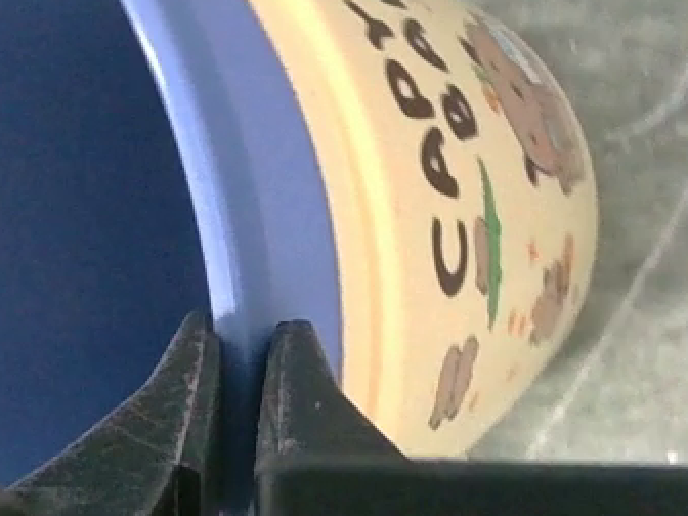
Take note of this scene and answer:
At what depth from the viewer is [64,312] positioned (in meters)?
0.28

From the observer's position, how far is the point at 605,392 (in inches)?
15.60

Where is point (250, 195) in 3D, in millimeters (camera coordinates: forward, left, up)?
(135, 14, 10)

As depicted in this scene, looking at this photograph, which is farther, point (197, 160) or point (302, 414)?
point (197, 160)

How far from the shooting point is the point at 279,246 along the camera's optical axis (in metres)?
0.14

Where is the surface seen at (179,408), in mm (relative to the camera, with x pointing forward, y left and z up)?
(98, 18, -17)

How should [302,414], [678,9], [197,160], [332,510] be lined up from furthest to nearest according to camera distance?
[678,9] > [197,160] > [302,414] > [332,510]

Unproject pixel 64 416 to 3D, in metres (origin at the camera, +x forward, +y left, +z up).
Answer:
(0.269, 0.086, -0.048)

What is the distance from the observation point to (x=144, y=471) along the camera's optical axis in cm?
8.0

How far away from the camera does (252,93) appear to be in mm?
144

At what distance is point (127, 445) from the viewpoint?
0.289ft

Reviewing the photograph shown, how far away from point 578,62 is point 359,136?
254mm

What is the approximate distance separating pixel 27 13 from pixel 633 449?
0.981 ft

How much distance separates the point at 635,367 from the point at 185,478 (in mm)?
339

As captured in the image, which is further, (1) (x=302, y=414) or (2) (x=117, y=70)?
(2) (x=117, y=70)

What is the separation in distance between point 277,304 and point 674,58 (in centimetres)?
29.2

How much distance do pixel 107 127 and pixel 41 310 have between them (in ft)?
0.20

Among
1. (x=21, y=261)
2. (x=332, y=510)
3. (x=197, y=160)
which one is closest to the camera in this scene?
(x=332, y=510)

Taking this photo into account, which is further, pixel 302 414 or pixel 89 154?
pixel 89 154

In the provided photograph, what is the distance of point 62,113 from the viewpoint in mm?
273

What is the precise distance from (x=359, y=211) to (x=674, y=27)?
0.855 feet

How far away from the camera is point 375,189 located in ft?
0.56

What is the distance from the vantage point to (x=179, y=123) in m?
0.13
